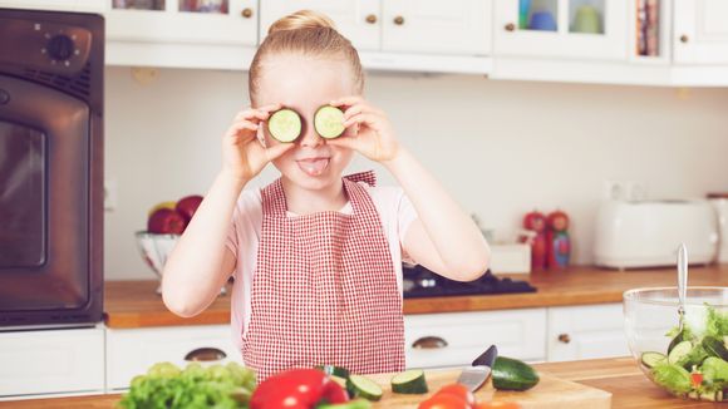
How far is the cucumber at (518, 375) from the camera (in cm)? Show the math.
Opposite edges: (491, 375), (538, 375)
Actual size: about 6.0 cm
Size in the image = 538 - 491 = 47 px
Focal length: about 1040 px
Distance from the camera = focal length * actual size / size in the image = 1040 * 6.0 / 47 = 132.8 cm
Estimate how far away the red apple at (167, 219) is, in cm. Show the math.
Opposite edges: (147, 221), (187, 222)
Actual size: about 10.2 cm
Size in the image = sqrt((187 - 147)^2 + (222 - 221)^2) = 40 px
Distance from the camera = focal length * actual size / size in the image = 1040 * 10.2 / 40 = 265.2 cm
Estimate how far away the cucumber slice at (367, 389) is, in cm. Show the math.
Opposite edges: (346, 383), (382, 392)
Actual size: about 4.4 cm
Size in the image = sqrt((382 - 346)^2 + (392 - 383)^2) = 37 px
Distance from the camera = focal length * actual size / size in the image = 1040 * 4.4 / 37 = 123.7 cm
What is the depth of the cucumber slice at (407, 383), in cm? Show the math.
Opposite edges: (390, 382), (427, 383)
Actual size: about 4.6 cm
Size in the image = sqrt((427 - 390)^2 + (383 - 382)^2) = 37 px
Distance from the camera = focal length * actual size / size in the image = 1040 * 4.6 / 37 = 129.3 cm
